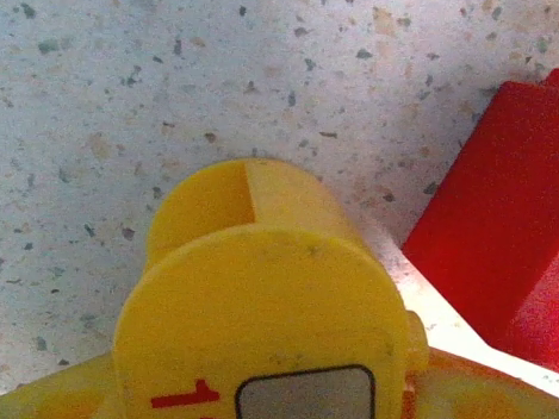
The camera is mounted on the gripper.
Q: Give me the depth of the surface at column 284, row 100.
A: Roughly 8.0 cm
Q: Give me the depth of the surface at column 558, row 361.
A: Roughly 6.9 cm
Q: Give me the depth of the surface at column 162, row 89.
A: Roughly 7.6 cm
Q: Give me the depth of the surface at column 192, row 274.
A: Roughly 5.6 cm
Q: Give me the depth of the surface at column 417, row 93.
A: Roughly 8.4 cm
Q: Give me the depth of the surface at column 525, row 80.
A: Roughly 8.7 cm
